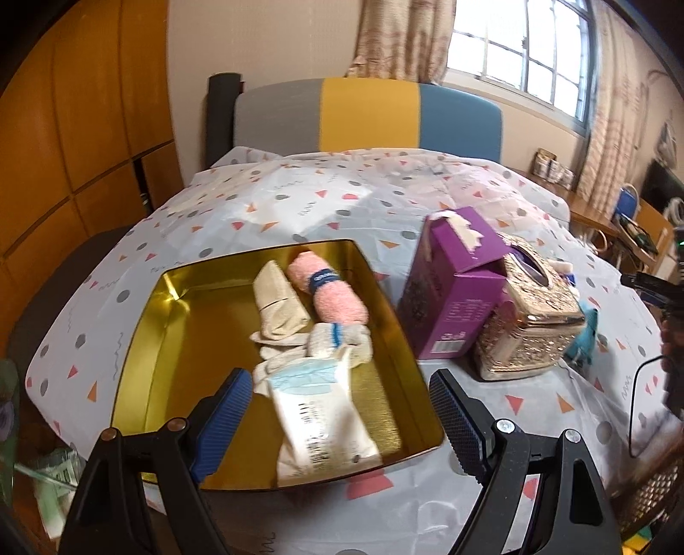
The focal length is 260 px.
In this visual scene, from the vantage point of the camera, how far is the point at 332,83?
2.599ft

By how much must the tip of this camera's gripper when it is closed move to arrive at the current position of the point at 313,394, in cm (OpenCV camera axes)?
(-1.9, 3.6, 5.5)

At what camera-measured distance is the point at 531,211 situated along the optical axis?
530mm

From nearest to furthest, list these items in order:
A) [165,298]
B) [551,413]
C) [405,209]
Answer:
[551,413] < [165,298] < [405,209]

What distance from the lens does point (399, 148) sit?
0.881 meters

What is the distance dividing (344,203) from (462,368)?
43.3 centimetres

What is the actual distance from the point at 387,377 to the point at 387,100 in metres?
1.019

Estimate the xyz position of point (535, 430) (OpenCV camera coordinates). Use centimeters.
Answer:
(21.4, 14.4, 19.9)

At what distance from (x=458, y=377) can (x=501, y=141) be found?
1.099 metres

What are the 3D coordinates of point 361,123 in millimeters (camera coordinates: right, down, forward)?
(83, -679, 853)

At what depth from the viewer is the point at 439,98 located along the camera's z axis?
0.771 metres

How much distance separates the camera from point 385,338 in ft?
0.915

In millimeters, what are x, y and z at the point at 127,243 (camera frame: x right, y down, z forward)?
(-546, -142, 502)

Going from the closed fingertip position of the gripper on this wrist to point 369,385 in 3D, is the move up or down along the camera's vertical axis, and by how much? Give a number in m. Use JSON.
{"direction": "down", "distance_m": 0.052}

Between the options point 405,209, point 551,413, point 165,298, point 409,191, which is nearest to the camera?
point 551,413

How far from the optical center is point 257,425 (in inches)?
8.50

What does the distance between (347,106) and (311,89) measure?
0.569 feet

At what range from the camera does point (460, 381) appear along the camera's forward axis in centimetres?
25.5

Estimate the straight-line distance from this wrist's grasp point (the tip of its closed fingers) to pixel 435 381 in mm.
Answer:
49

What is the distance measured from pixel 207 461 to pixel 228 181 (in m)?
0.868

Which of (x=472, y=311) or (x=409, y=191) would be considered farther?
(x=409, y=191)

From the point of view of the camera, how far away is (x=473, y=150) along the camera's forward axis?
2.785 ft

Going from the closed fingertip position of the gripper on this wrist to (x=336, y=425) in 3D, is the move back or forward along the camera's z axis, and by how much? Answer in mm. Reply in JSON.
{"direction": "forward", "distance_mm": 50}

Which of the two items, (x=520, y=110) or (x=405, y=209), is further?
(x=520, y=110)

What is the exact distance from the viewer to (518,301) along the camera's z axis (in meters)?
0.206

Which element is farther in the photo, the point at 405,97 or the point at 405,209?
the point at 405,97

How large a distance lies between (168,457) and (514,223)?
0.707 m
